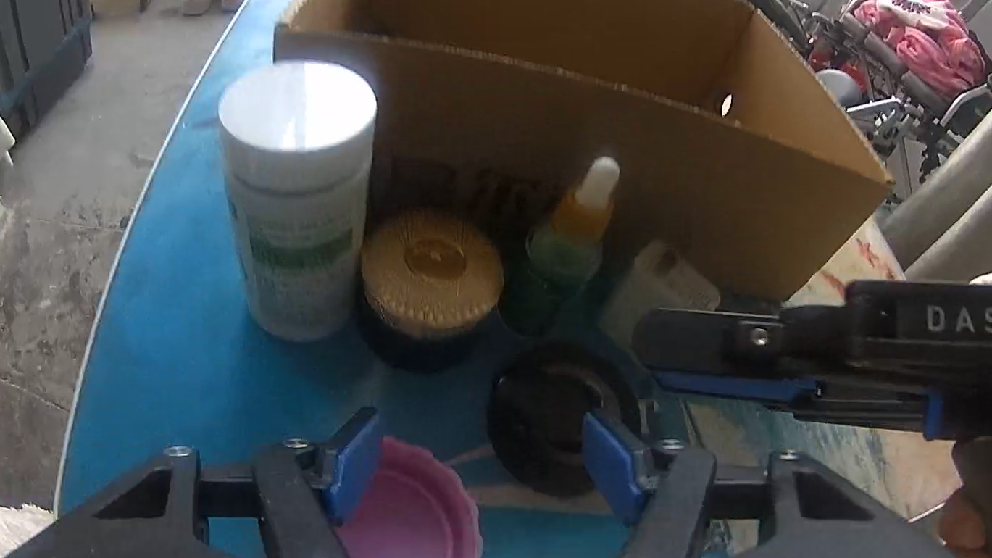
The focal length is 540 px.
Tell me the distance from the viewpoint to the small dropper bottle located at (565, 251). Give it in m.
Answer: About 0.207 meters
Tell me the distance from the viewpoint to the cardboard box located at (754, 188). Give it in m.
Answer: About 0.230 meters
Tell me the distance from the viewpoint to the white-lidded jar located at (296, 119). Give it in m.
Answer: About 0.151 meters
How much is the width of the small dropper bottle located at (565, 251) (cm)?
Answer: About 3.0 centimeters
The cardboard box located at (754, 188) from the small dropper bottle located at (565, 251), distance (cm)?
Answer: About 10.4 centimeters
